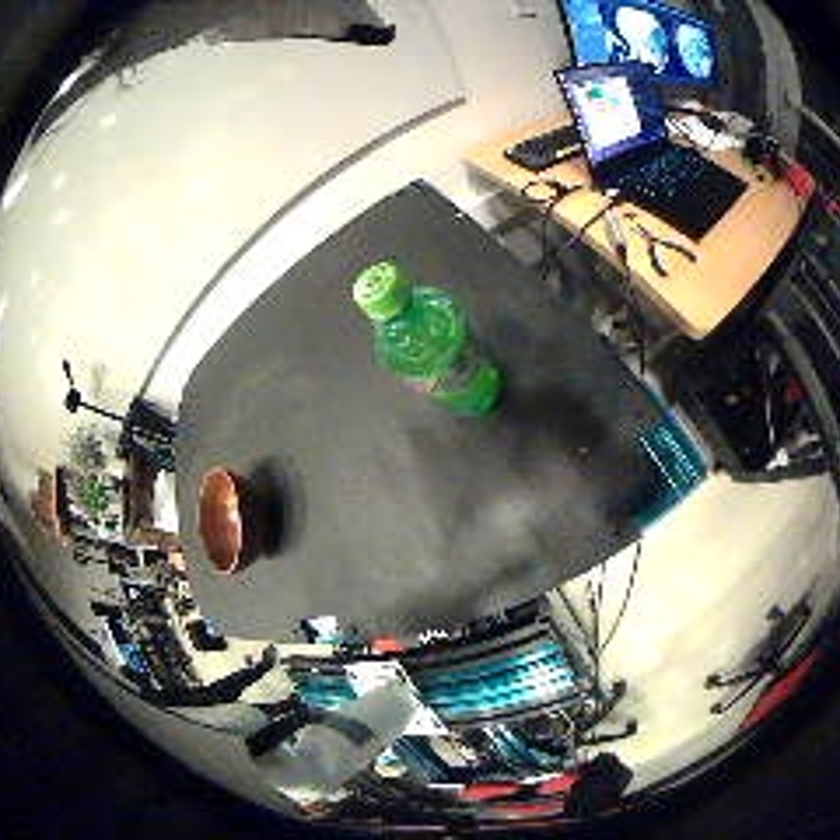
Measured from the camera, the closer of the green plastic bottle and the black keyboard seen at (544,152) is the green plastic bottle.
